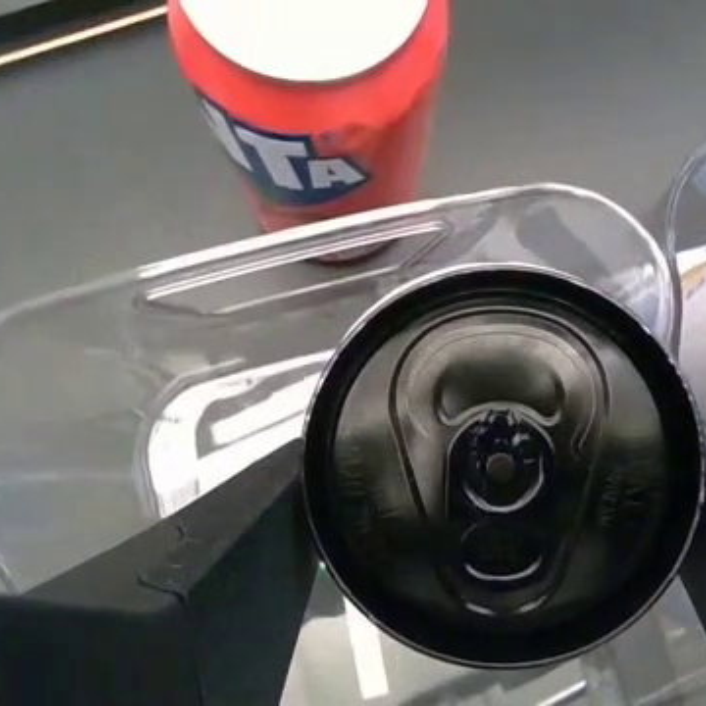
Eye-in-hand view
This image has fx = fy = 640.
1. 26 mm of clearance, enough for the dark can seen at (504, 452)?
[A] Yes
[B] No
B
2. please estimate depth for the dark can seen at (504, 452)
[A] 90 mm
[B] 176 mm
A
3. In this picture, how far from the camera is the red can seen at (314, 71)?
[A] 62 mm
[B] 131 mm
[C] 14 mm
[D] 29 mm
B
